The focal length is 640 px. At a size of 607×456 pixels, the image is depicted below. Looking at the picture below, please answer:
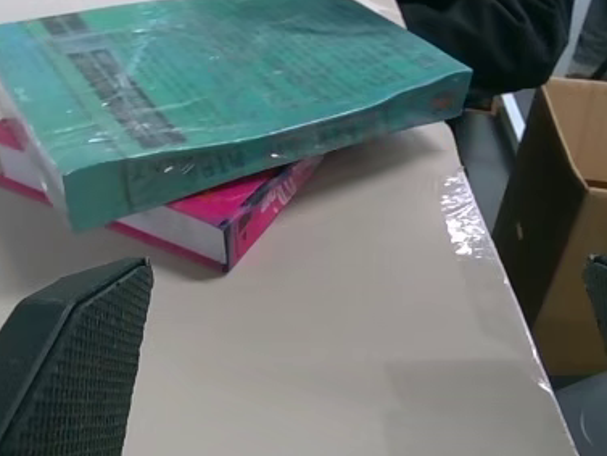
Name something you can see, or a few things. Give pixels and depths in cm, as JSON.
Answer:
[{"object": "smaller bright pink book", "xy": [211, 210], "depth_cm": 28.4}]

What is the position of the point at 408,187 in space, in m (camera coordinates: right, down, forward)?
(0.058, -0.023, 0.355)

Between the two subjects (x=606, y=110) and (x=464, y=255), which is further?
(x=606, y=110)

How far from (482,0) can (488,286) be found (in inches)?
23.34

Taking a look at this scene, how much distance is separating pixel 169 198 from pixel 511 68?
0.642 m

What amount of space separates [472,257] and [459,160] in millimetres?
88

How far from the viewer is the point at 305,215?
328 mm

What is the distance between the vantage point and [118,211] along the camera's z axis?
0.896 feet

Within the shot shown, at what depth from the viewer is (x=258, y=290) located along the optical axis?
0.924ft

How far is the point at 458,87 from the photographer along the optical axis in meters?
0.368

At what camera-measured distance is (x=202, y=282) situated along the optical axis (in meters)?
0.283

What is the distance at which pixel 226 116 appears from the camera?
1.006ft

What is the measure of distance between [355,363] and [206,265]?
0.274 ft

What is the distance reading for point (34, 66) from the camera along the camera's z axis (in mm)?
335

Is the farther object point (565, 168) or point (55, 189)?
point (565, 168)

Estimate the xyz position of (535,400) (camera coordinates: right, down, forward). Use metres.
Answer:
(0.091, 0.068, 0.246)

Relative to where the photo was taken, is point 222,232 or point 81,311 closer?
point 81,311

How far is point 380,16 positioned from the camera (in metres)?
0.414
